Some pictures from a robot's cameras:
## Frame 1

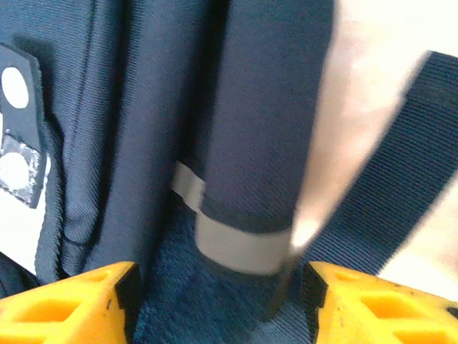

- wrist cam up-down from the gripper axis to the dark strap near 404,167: Up by 2.8 centimeters
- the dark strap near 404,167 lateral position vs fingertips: Right by 6.1 centimeters
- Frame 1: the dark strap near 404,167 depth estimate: 9.9 centimeters
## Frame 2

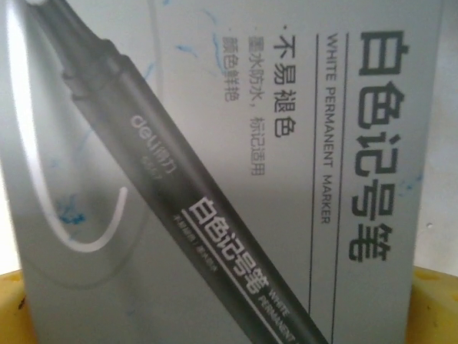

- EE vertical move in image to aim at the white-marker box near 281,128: Up
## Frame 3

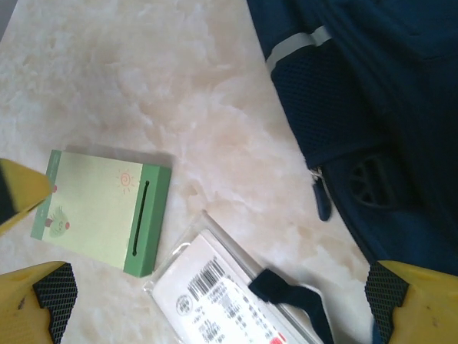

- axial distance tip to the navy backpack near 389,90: 8.5 centimeters
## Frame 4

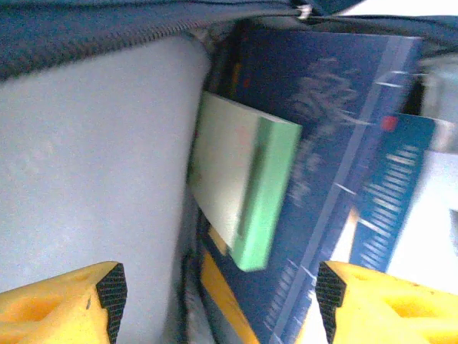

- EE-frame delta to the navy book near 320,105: Right by 5.3 centimeters / up by 2.9 centimeters / forward by 9.0 centimeters
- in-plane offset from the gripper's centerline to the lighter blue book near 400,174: Right by 8.6 centimeters / up by 0.5 centimeters
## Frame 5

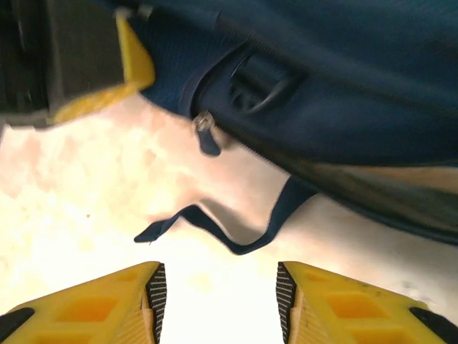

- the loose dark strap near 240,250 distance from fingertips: 10.4 centimeters
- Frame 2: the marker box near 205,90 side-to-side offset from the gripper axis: Left by 0.3 centimeters
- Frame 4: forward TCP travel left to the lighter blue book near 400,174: 5.7 centimeters
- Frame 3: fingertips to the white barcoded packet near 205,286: Left by 1.1 centimeters / down by 11.7 centimeters / forward by 10.2 centimeters
